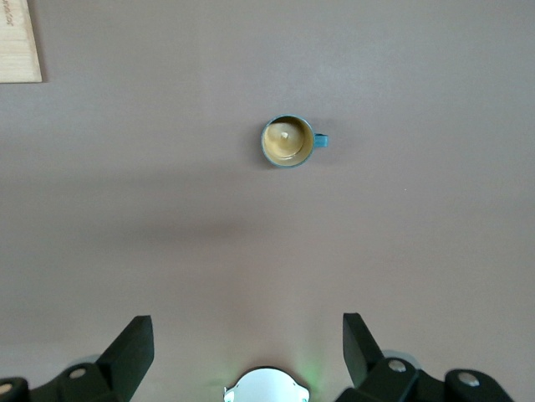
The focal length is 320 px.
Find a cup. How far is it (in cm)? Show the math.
Pixel: (288, 140)
Opposite edges: (276, 117), (306, 160)
Size in pixels = sqrt((306 - 276)^2 + (160 - 117)^2) = 52 px
Real size: about 9.4 cm
Distance = focal length * real size / size in pixels = 320 * 9.4 / 52 = 57.8 cm
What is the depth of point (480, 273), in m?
0.65
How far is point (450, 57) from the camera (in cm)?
55.0
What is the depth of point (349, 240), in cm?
63.4
